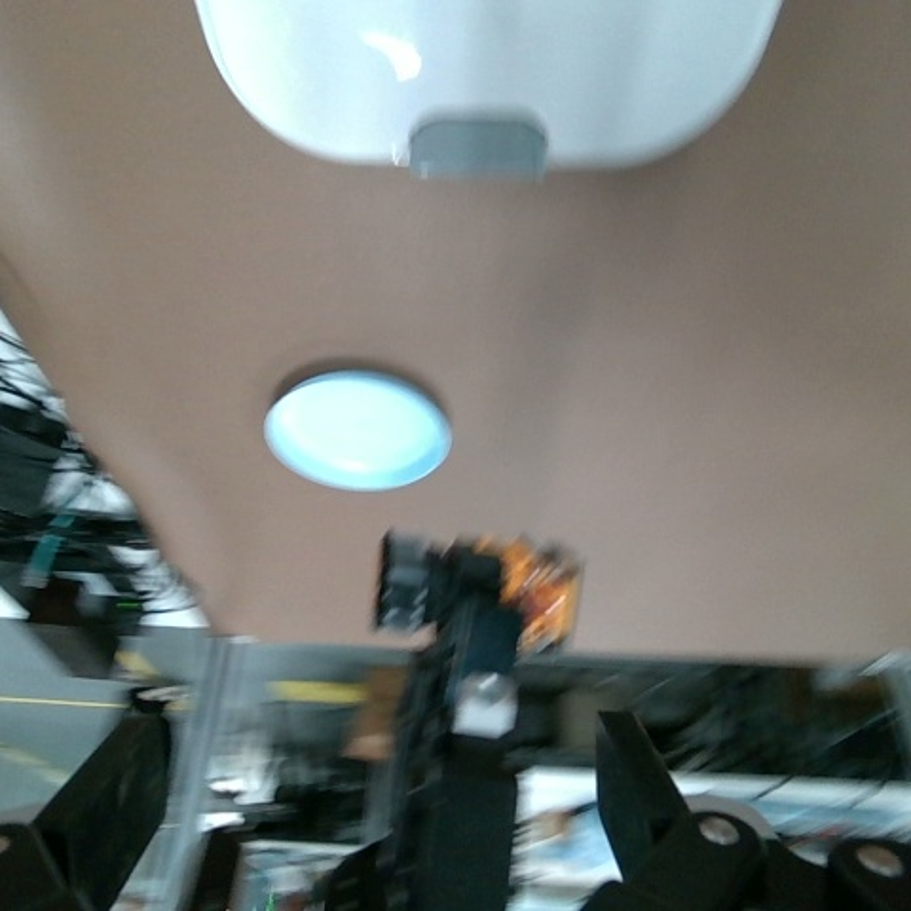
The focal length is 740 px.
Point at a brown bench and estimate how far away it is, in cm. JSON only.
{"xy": [729, 363], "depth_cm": 67.0}
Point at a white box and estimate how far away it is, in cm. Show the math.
Location: (481, 67)
Edge pixels: (230, 88), (743, 88)
Size in the image = 743 - 230 = 513 px
Real size ≈ 23.0 cm
Depth = focal length × real size / size in the image = 740 × 23.0 / 513 = 33.2 cm
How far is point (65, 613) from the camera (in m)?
1.021
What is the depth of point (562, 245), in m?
0.574
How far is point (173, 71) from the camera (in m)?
0.476
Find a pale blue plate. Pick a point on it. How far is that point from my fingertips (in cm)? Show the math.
Where the fingertips would meet: at (380, 725), depth ≈ 16.4 cm
Pale blue plate: at (357, 431), depth ≈ 78.2 cm
Forward = object depth - fingertip depth = 78.2 - 16.4 = 61.8 cm
Right of the fingertips ≈ -6.5 cm
Down from the fingertips ≈ -8.8 cm
Straight-line distance = √(forward² + right² + down²) = √(61.8² + (-6.5)² + (-8.8)²) = 62.8 cm
